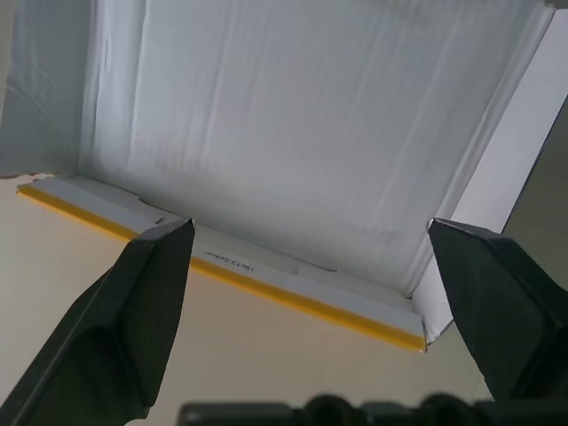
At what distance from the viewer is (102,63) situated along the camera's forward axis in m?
0.20

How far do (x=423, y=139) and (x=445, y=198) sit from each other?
3.2 centimetres

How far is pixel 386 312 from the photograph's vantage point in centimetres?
16.6

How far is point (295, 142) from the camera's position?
179mm

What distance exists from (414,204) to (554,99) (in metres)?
0.07

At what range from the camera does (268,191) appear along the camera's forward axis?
186mm

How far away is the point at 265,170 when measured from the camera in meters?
0.18

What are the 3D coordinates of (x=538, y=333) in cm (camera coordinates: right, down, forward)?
(4.4, 2.1, 6.0)

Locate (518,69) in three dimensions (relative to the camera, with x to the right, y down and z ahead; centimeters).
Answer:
(10.1, -6.2, 14.8)

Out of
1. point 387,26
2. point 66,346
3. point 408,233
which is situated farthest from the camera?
point 408,233

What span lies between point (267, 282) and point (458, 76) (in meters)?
0.13

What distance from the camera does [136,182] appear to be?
206 millimetres

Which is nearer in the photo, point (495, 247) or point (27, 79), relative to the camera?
point (495, 247)

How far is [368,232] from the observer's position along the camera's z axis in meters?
0.18

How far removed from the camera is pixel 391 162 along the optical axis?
17.3 cm

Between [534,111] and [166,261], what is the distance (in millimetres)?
142

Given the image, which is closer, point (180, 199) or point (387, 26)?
point (387, 26)

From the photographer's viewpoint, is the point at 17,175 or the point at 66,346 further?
the point at 17,175

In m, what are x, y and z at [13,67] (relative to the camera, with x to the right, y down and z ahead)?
(-0.142, -0.077, 0.182)

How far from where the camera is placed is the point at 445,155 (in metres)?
0.17

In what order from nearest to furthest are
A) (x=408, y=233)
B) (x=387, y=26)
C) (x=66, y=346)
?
(x=66, y=346) < (x=387, y=26) < (x=408, y=233)

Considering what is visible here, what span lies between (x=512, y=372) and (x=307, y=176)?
0.13m

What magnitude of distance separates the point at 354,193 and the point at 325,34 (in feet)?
0.26
